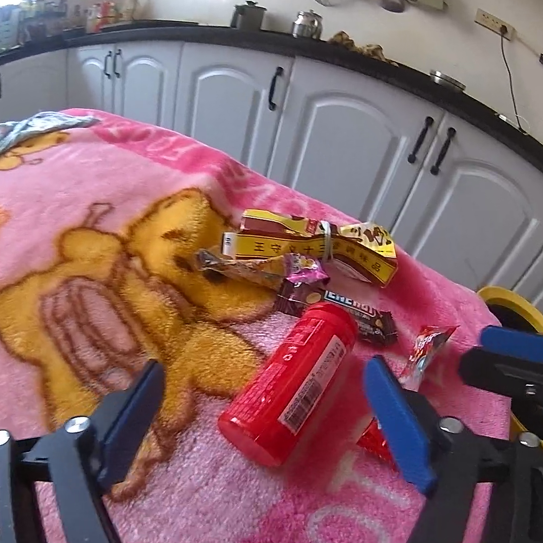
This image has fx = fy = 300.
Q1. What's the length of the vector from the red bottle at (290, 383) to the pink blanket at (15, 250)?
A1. approx. 223 mm

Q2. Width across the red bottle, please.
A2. approx. 31 mm

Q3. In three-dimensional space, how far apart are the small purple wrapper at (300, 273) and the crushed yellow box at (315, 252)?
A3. approx. 29 mm

